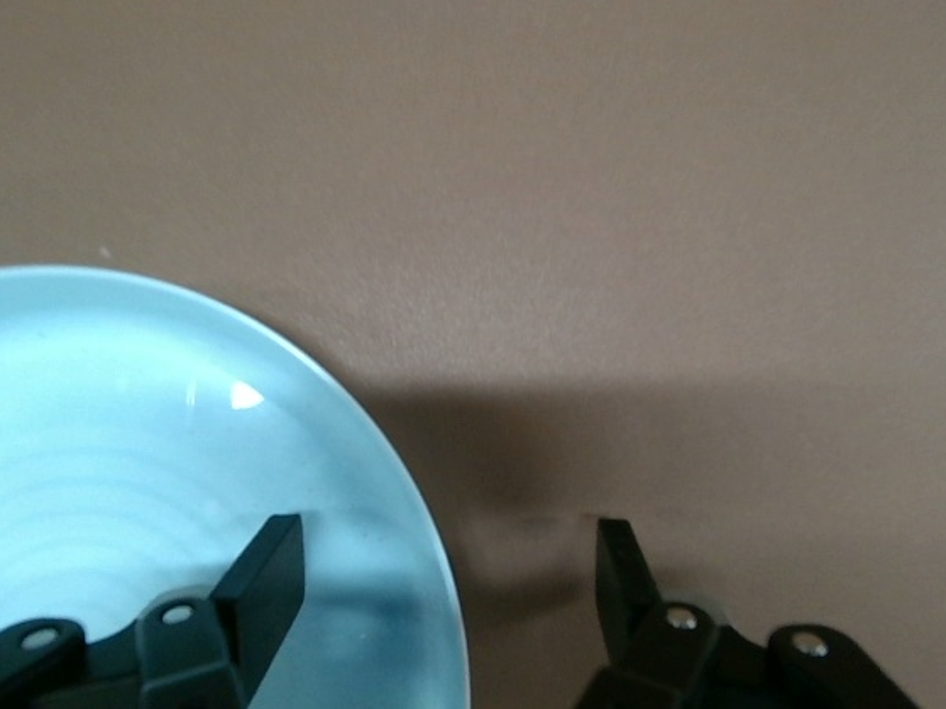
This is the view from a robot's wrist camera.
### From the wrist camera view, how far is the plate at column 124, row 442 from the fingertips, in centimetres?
8.3 cm

